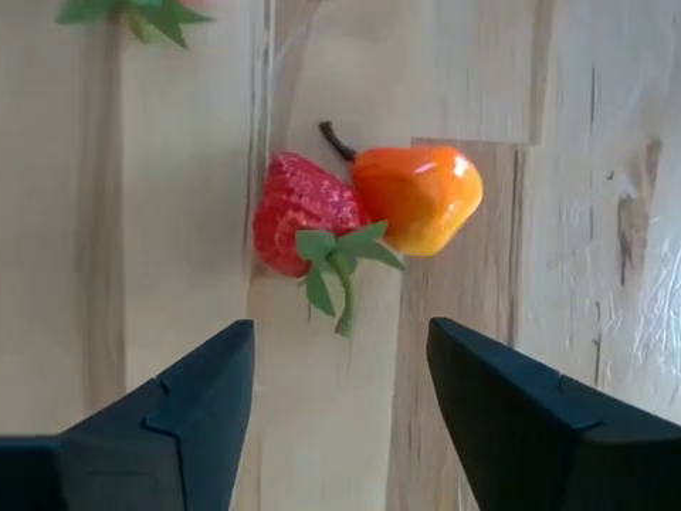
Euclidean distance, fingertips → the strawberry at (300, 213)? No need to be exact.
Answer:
Around 3 cm.
